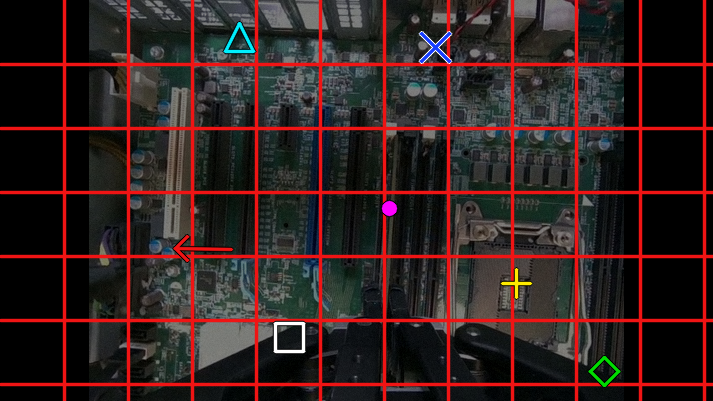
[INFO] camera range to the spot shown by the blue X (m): 0.190
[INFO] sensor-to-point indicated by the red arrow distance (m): 0.196
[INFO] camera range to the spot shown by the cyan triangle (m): 0.197
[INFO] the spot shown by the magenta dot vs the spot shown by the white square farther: spot shown by the magenta dot
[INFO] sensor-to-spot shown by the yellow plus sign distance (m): 0.188
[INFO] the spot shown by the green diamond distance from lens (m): 0.186
